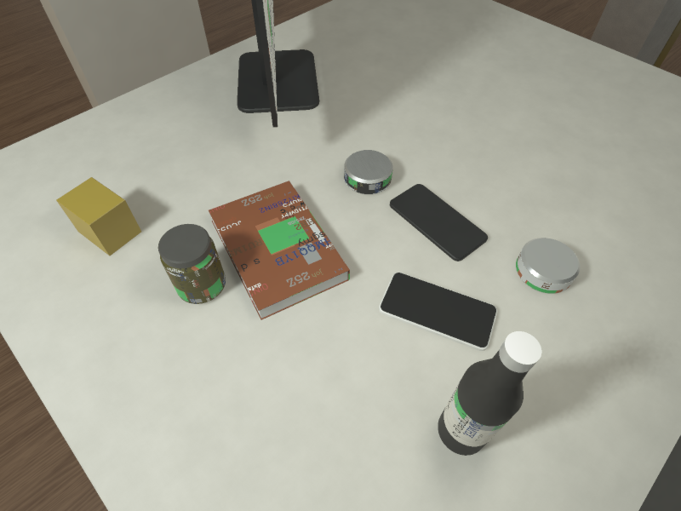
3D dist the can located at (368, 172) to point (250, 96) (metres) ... 0.345
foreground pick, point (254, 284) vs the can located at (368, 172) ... point (254, 284)
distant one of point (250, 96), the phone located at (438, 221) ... point (250, 96)
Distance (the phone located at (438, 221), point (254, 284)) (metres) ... 0.317
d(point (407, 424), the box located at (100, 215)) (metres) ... 0.519
